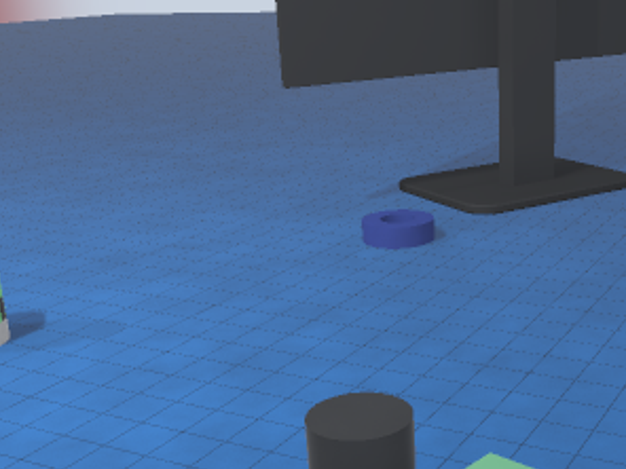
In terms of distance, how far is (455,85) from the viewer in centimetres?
194.3

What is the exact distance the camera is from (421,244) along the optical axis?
0.83m

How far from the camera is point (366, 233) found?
842 mm

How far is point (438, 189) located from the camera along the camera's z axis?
1.00 m

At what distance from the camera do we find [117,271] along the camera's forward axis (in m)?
0.82
